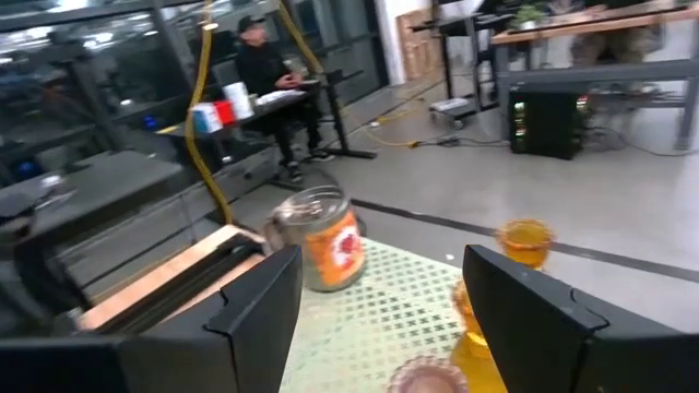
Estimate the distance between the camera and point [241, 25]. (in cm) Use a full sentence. From the look of it, point [241, 25] is 305 cm from the camera.
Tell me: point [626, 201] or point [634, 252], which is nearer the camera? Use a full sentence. In this photo, of point [626, 201] and point [634, 252], the one closer to the camera is point [634, 252].
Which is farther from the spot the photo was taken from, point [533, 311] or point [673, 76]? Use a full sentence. In terms of distance to the camera, between point [533, 311] and point [673, 76] the larger belongs to point [673, 76].
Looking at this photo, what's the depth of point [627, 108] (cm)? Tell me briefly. The distance from the camera to point [627, 108] is 241 cm.
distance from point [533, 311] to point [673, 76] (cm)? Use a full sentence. Taking depth into account, point [533, 311] and point [673, 76] are 286 cm apart.
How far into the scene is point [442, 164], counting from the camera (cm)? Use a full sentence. Seen from the camera, point [442, 164] lies at a depth of 281 cm.
